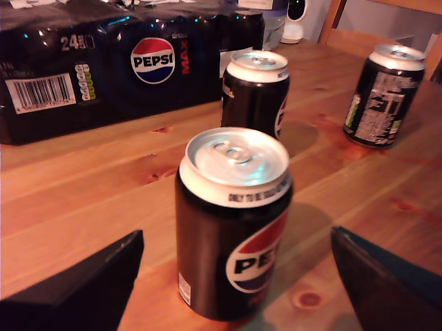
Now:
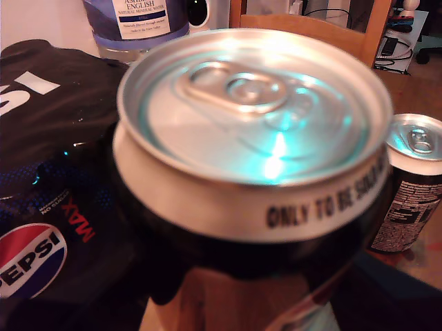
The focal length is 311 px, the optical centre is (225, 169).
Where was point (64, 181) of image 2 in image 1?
[187, 29]
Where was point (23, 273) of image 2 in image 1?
[151, 65]
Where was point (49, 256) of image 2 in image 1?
[165, 66]
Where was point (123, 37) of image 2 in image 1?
[240, 4]
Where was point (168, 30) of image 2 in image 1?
[271, 8]
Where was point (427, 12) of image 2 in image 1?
out of view
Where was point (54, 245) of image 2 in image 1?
[169, 62]
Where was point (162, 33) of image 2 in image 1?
[266, 8]
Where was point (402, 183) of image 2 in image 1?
[378, 73]
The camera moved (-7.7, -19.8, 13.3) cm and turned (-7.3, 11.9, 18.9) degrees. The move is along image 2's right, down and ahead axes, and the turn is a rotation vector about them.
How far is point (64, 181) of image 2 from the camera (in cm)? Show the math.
Same point in image 1: (187, 29)
Lens distortion: small
With the camera's turn undone = (187, 29) rotated by (7.3, -11.9, -18.9) degrees = (57, 2)
Shift in y = 2 − 181 = -179 px
Pixels from centre = 2 − 169 = -167 px
Depth = (focal length × move down − pixels from centre × move ahead) / shift = (311 × (-19.8) − (-167) × 13.3) / (-179) = (-6157.8 − (-2221.1)) / (-179) = -3936.7 / (-179) = 22.0 cm
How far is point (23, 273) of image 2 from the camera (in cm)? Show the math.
Same point in image 1: (151, 65)
Lens distortion: small
With the camera's turn undone = (151, 65) rotated by (7.3, -11.9, -18.9) degrees = (31, 54)
Shift in y = 54 − 273 = -219 px
Pixels from centre = 54 − 169 = -115 px
Depth = (focal length × move down − pixels from centre × move ahead) / shift = (311 × (-19.8) − (-115) × 13.3) / (-219) = (-6157.8 − (-1529.5)) / (-219) = -4628.3 / (-219) = 21.1 cm
